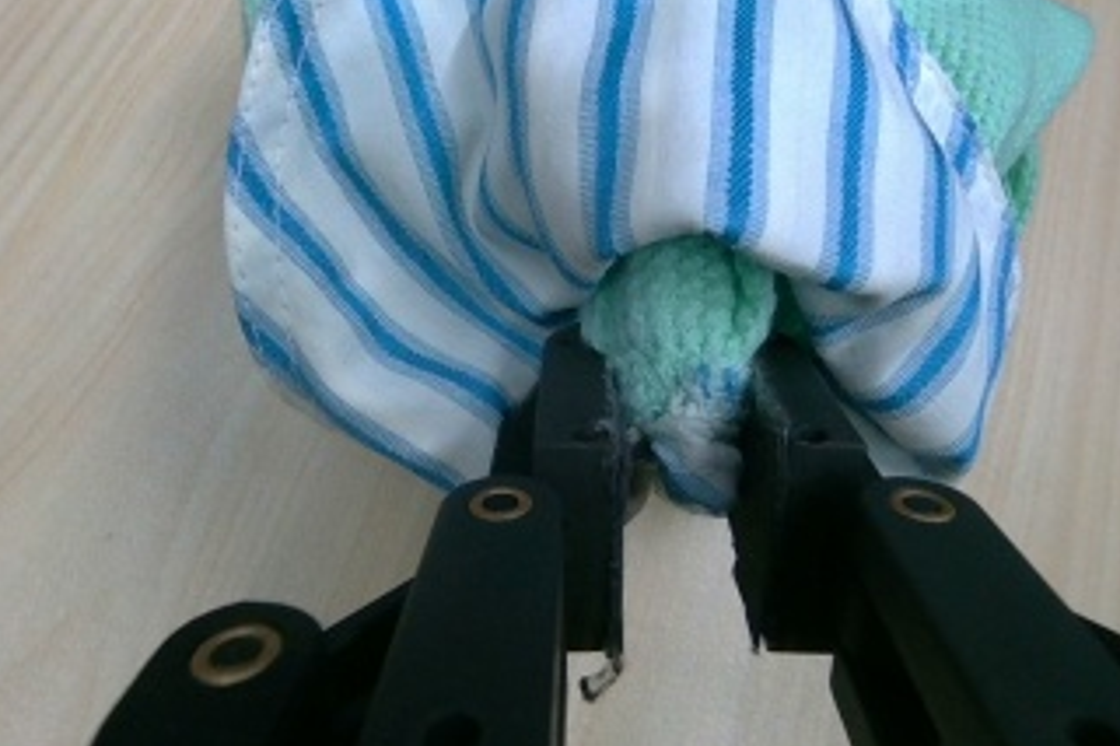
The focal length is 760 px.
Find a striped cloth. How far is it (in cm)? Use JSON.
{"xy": [593, 127], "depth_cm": 7.7}
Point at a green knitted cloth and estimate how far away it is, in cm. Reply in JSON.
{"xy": [680, 313], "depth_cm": 8.6}
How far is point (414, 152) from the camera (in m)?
0.09
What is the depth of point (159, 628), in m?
0.15
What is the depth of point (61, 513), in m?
0.15
